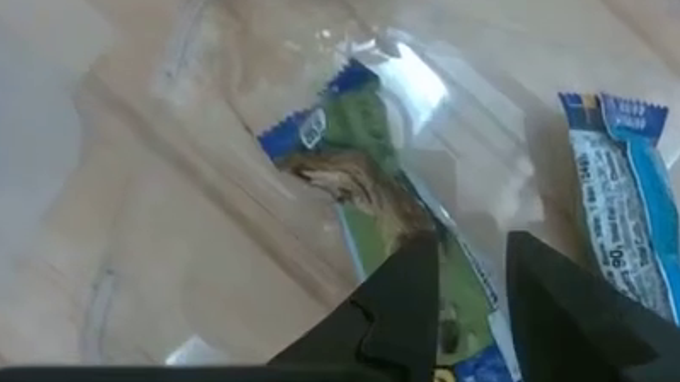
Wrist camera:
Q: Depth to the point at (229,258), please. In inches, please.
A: 7.0 in
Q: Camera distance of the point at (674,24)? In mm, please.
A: 162 mm
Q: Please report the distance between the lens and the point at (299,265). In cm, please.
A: 17.5 cm
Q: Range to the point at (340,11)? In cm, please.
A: 17.5 cm
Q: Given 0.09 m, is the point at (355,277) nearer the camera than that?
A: No
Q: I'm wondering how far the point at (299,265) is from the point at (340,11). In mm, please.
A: 81 mm
